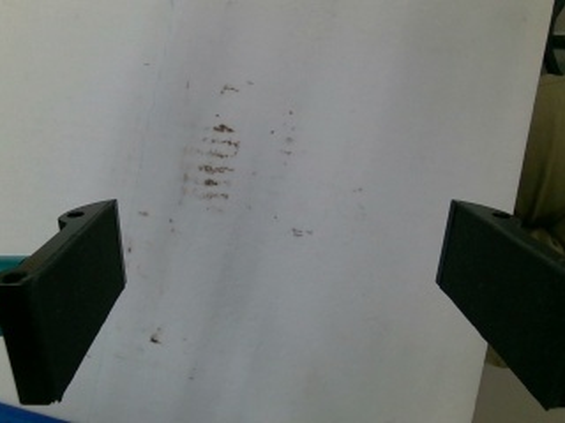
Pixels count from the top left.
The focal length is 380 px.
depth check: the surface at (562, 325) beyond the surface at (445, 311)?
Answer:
No.
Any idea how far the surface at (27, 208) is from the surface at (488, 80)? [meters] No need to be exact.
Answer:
0.38
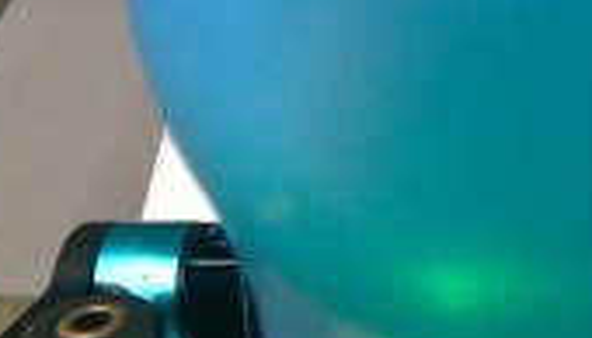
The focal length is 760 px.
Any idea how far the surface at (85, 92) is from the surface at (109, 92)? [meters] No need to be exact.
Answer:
0.03
